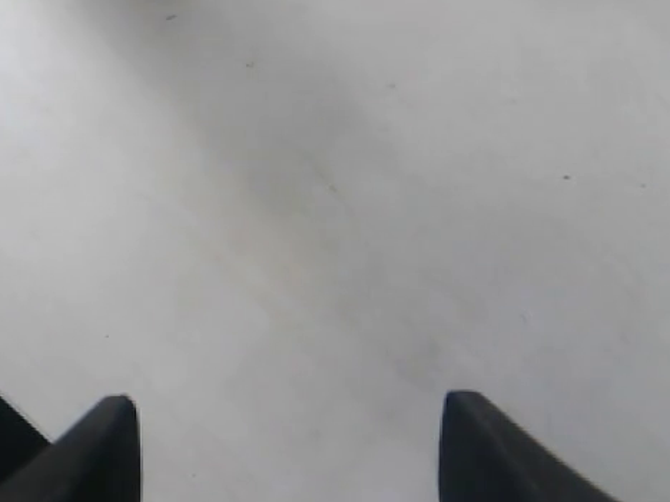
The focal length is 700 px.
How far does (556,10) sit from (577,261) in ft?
0.350

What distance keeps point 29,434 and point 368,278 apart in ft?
0.495

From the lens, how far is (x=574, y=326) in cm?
29.0

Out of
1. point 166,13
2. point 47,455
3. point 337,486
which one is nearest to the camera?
point 47,455

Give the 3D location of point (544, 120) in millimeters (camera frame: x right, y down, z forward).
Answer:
(87, -54, 301)

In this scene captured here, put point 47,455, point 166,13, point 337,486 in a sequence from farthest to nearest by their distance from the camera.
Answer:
point 166,13 > point 337,486 > point 47,455

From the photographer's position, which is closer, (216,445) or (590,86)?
(216,445)

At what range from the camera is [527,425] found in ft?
0.931

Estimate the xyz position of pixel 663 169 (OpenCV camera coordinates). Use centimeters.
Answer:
(13.4, -3.3, 30.0)

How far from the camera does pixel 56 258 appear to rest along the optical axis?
0.936 feet

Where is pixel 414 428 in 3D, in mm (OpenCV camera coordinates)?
(31, 70, 282)

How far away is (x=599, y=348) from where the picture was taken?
11.37 inches

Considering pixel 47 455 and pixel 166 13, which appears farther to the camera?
pixel 166 13

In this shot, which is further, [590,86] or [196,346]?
[590,86]

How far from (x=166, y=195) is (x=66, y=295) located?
0.190ft

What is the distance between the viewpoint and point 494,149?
0.298m

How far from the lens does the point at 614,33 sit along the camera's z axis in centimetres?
30.7

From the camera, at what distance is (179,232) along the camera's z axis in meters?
0.289

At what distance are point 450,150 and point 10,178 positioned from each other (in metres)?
0.184

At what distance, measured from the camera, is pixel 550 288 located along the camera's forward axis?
291 millimetres

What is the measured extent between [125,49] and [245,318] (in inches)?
4.97

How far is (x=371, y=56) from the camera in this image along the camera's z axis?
11.88 inches

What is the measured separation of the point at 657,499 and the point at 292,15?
0.800ft
